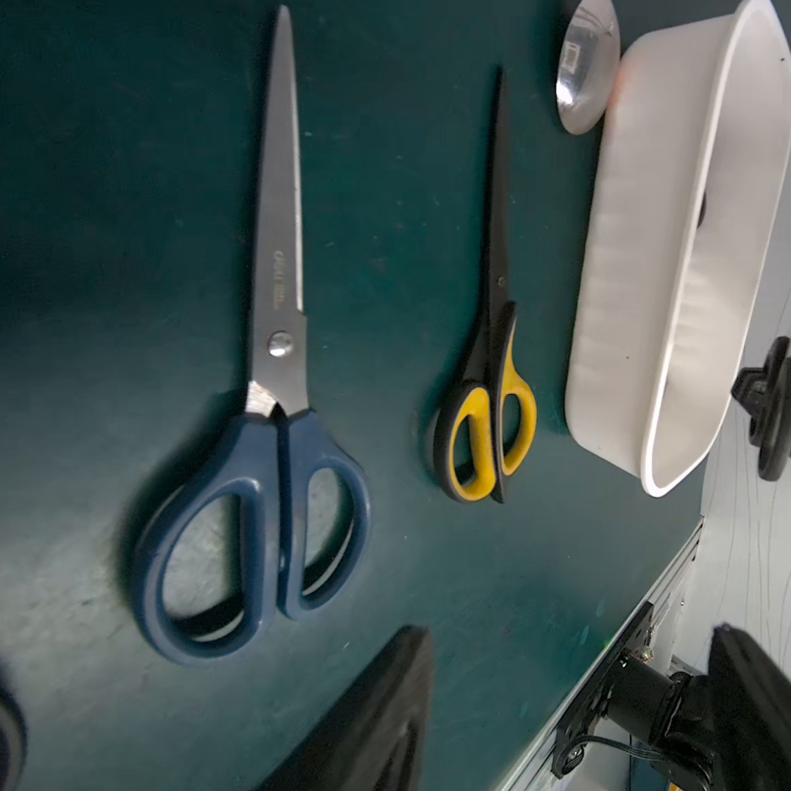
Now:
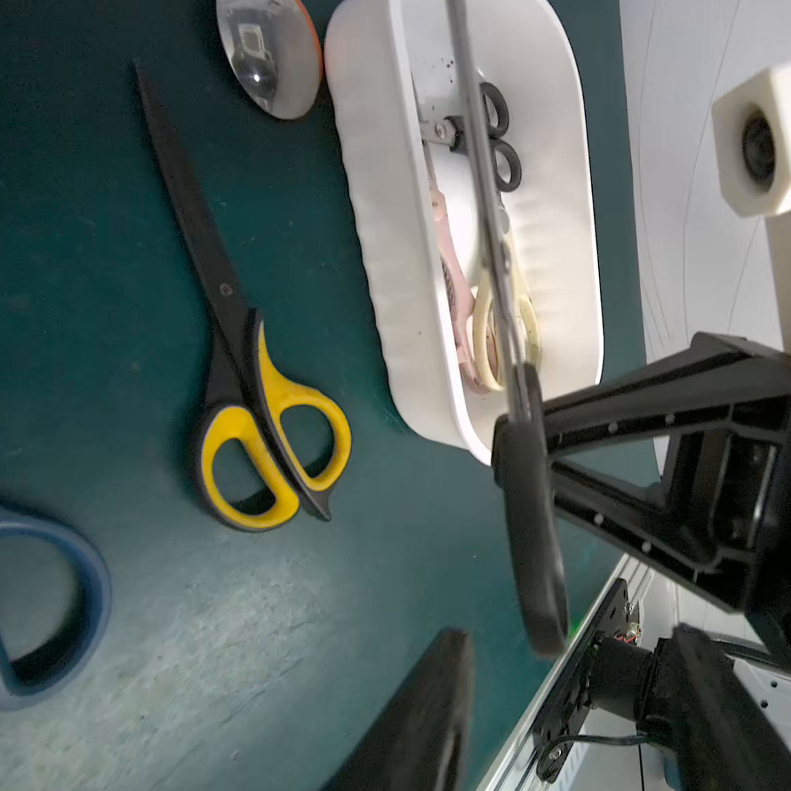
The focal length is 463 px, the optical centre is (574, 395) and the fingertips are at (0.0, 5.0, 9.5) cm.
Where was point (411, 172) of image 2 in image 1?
[681, 221]
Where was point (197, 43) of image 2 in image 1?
[541, 54]
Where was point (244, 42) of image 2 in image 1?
[565, 58]
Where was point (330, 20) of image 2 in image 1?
[626, 51]
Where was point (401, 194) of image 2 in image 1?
[658, 232]
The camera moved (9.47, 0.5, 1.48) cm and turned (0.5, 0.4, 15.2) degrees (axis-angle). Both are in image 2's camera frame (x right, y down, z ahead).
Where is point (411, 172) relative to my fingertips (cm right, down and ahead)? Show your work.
Match in image 1: (681, 221)
Lens distortion: small
Corrected for the turn = (681, 221) rotated by (-0.5, -0.4, -15.2) degrees = (629, 204)
Disparity in x = 629 − 411 = 218 px
Pixels from centre = 629 − 574 = 55 px
Depth = (focal length × move right − pixels from centre × move ahead) ÷ disparity = (463 × 9.47 − 55 × 1.48) ÷ 218 = (4384.61 − 81.4) ÷ 218 = 4303.21 ÷ 218 = 19.7 cm
Right of the camera ≈ -6.9 cm
Down from the camera ≈ -8.9 cm
From the fingertips = (right, down, depth) − fingertips = (-6.9, -8.9, 19.7) − (0.0, 5.0, 9.5) = (-6.9, -13.9, 10.2) cm
Between the fingers? no
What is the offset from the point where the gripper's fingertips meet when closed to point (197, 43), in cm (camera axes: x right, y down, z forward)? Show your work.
Match in image 1: (541, 54)
Lens distortion: small
Corrected for the turn = (541, 54) rotated by (-0.5, -0.4, -15.2) degrees = (451, 81)
Disparity in x = 451 − 197 = 254 px
Pixels from centre = 451 − 574 = -123 px
Depth = (focal length × move right − pixels from centre × move ahead) ÷ disparity = (463 × 9.47 − (-123) × 1.48) ÷ 254 = (4384.61 − (-182.04)) ÷ 254 = 4566.65 ÷ 254 = 18.0 cm
Right of the camera ≈ -14.7 cm
Down from the camera ≈ -12.9 cm
From the fingertips = (right, down, depth) − fingertips = (-14.7, -12.9, 18.0) − (0.0, 5.0, 9.5) = (-14.7, -17.9, 8.5) cm
Between the fingers? no
